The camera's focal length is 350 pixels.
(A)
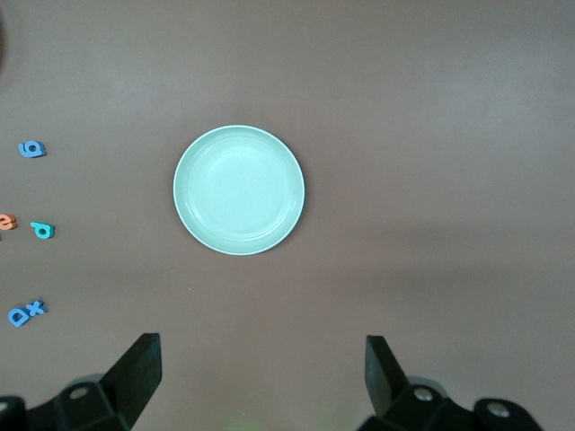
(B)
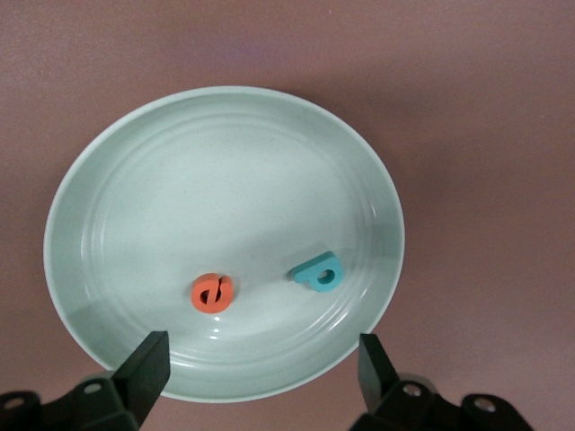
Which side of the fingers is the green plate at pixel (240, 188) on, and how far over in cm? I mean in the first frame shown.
Roughly 6.3 centimeters to the left.
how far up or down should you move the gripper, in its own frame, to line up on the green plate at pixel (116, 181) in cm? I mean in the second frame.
Looks like 7.6 centimeters up.
